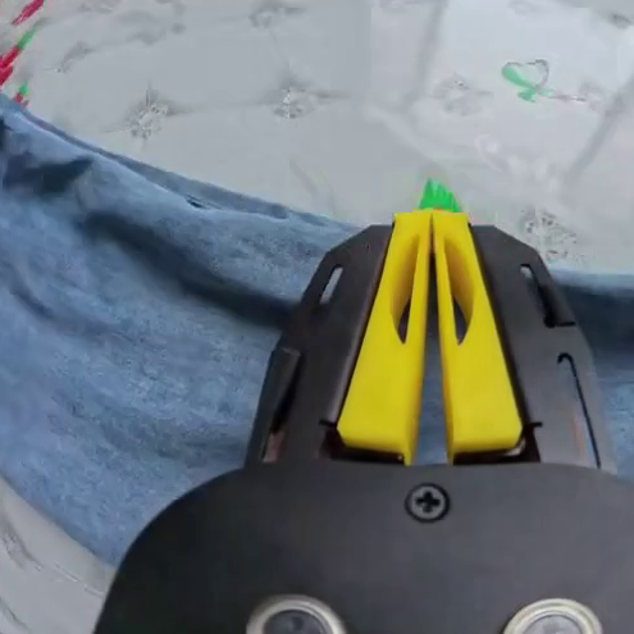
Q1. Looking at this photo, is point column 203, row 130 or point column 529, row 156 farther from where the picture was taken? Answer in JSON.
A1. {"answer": "point column 203, row 130"}

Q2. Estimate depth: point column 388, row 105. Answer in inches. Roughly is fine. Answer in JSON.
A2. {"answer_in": 8}

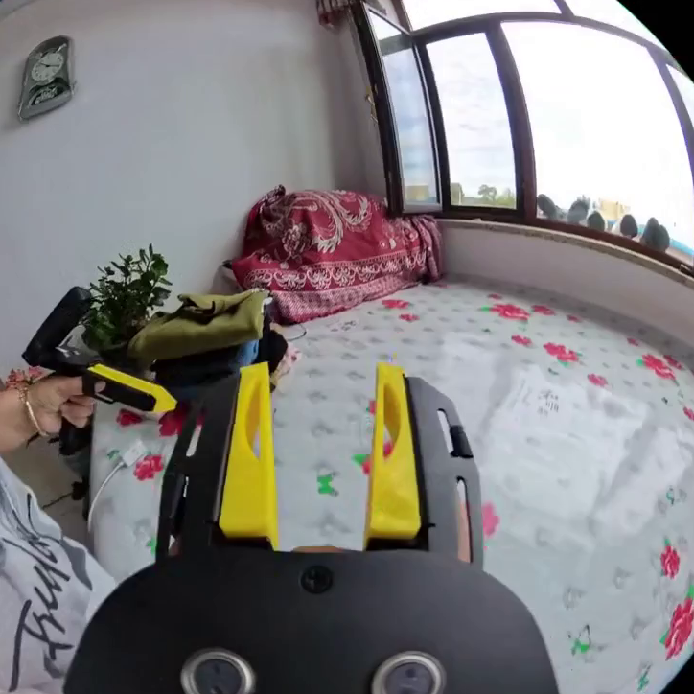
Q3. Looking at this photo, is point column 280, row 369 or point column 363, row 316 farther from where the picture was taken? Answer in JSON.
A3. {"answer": "point column 363, row 316"}

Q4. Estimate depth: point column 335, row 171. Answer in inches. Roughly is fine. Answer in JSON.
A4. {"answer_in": 62}

